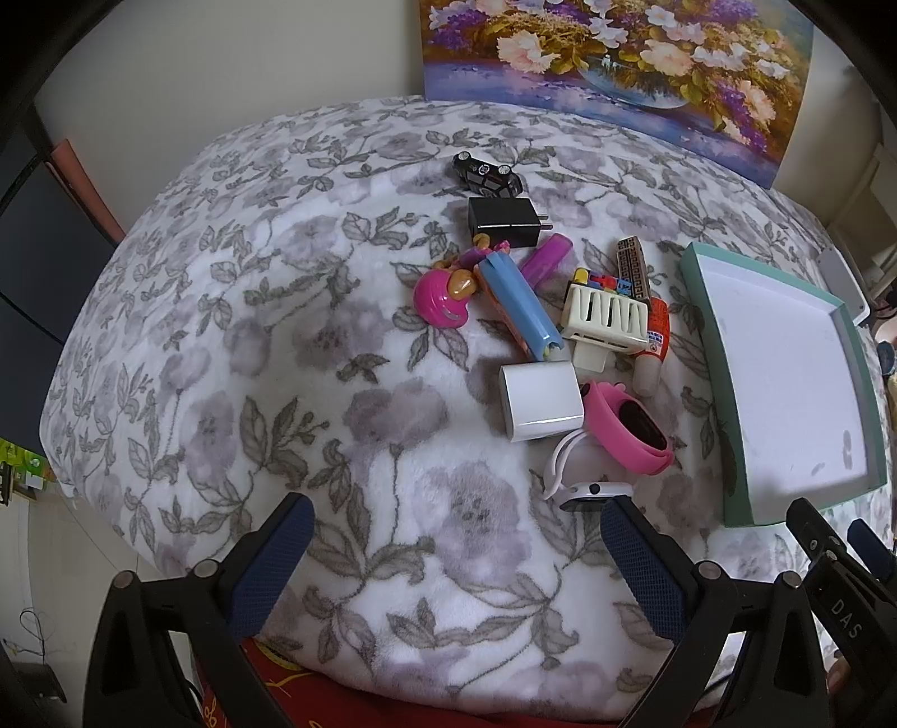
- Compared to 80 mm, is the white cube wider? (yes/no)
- no
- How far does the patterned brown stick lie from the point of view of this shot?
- Its depth is about 221 mm.
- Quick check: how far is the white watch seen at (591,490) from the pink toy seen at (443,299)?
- Just about 139 mm.
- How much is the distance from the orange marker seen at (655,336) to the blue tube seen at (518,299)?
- Around 101 mm.
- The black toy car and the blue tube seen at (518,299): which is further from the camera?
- The black toy car lies farther out.
